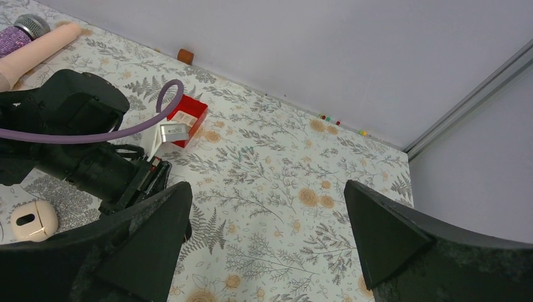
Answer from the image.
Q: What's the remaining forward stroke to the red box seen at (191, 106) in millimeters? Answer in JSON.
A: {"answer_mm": 344}
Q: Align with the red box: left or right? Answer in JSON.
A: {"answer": "left"}
